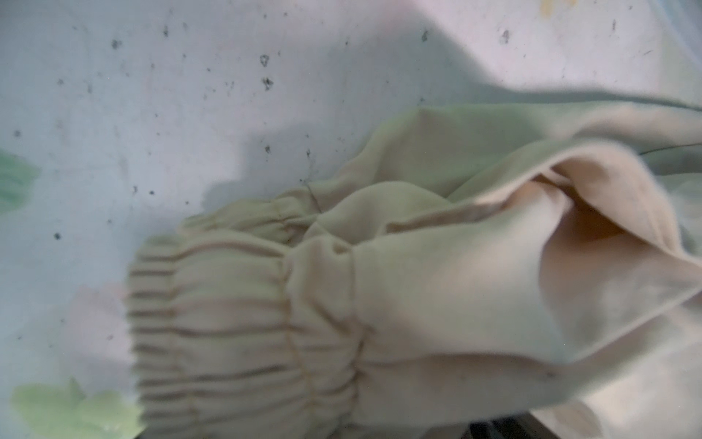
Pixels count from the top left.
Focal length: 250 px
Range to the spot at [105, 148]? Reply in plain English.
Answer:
The spot at [105, 148] is at a depth of 0.075 m.
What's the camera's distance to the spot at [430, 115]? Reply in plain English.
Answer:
The estimated depth of the spot at [430, 115] from the camera is 0.098 m.
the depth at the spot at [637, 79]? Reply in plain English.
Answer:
The camera sees the spot at [637, 79] at a depth of 0.130 m.
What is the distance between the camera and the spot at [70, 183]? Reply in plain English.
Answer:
The spot at [70, 183] lies at roughly 0.074 m from the camera.
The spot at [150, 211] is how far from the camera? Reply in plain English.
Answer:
In this image, the depth of the spot at [150, 211] is roughly 0.082 m.
